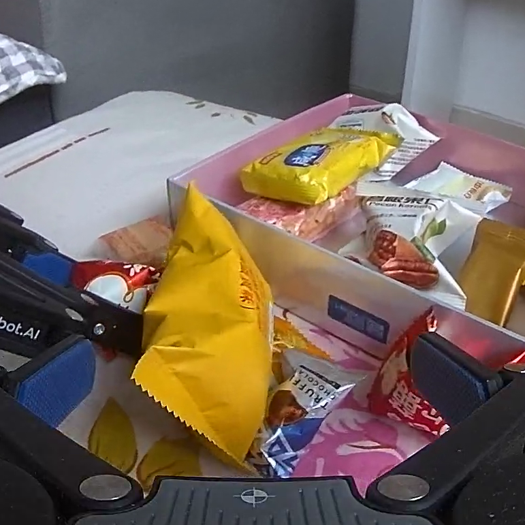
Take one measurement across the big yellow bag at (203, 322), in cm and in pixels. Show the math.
Actual size ≈ 4.6 cm
Edges: (144, 311), (271, 335)
Size in the image = √((271 - 144)² + (335 - 311)²) = 129 px
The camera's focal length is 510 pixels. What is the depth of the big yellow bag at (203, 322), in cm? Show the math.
Distance from the camera = focal length × actual size / size in the image = 510 × 4.6 / 129 = 18.2 cm
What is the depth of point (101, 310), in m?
0.184
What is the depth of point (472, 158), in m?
0.354
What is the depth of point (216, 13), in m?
0.727
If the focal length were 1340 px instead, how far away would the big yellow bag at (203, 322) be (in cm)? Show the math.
Distance from the camera = focal length × actual size / size in the image = 1340 × 4.6 / 129 = 47.8 cm
